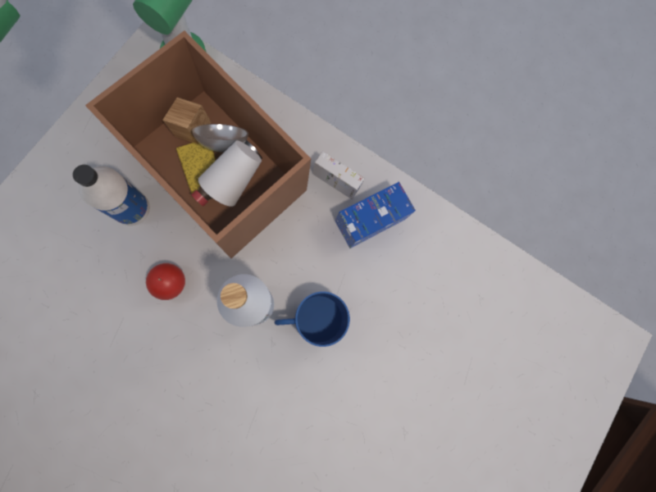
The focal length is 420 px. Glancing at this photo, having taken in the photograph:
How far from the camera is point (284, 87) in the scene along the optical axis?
167.6cm

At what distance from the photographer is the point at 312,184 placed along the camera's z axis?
2.781ft

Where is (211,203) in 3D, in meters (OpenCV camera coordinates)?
(-0.226, -0.082, 0.819)

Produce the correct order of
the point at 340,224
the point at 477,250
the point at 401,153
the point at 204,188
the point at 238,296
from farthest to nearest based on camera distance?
the point at 401,153 → the point at 477,250 → the point at 340,224 → the point at 204,188 → the point at 238,296

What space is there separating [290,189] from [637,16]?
6.783 ft

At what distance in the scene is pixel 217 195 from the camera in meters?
0.683

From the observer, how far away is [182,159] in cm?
79.8

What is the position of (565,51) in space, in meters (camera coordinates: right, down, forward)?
(1.022, -0.838, 1.823)

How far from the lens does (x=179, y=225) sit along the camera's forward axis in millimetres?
810

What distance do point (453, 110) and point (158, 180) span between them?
4.595 ft

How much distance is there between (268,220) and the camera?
0.796m

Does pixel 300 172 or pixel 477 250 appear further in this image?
pixel 477 250

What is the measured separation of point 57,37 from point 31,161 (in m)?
1.144

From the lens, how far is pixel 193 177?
794 millimetres

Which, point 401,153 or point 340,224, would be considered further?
point 401,153

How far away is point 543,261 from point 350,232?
3.923 ft

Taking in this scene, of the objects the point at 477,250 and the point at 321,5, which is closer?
the point at 477,250

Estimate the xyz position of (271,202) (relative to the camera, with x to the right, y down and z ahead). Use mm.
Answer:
(-94, -72, 708)

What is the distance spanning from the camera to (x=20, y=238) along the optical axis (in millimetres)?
779

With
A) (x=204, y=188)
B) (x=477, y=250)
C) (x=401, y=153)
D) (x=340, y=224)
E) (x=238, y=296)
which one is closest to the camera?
(x=238, y=296)

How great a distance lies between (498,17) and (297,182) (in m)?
1.604

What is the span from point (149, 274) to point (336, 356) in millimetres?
367

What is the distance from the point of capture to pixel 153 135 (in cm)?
83.2
